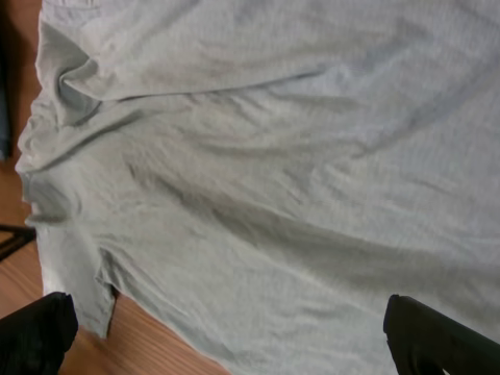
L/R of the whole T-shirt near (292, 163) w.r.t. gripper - right
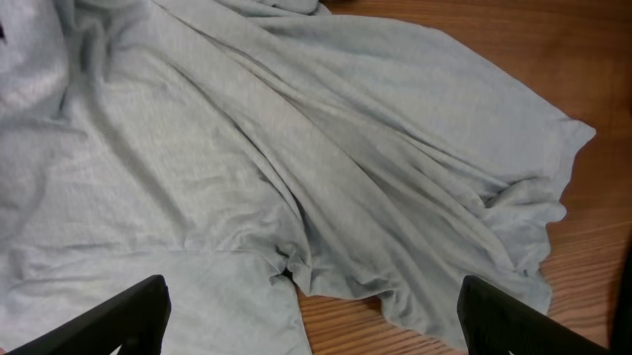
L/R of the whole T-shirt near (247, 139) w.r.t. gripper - left
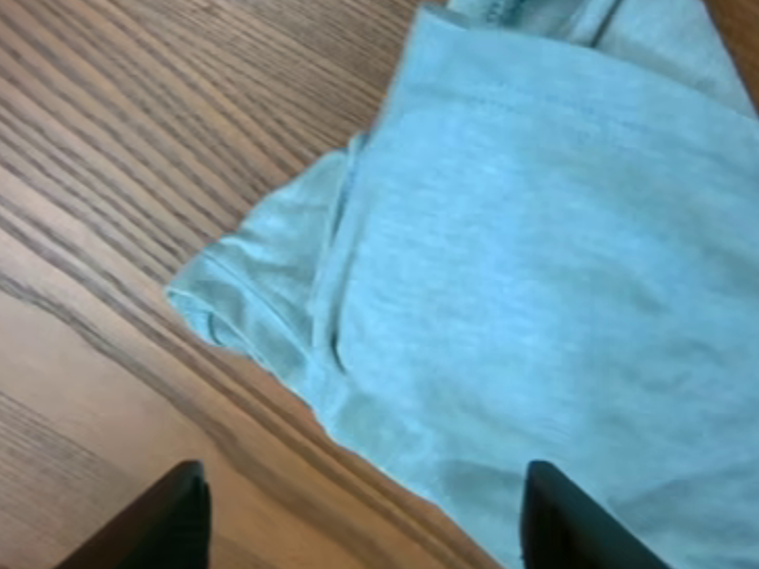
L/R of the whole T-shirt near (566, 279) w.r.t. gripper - right
